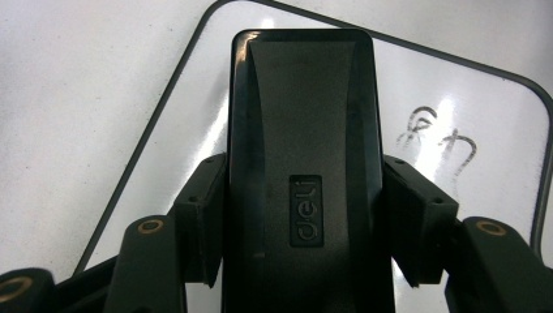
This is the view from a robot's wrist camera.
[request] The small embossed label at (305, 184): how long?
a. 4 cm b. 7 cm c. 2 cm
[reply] c
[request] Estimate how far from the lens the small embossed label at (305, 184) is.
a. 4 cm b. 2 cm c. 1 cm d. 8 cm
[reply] d
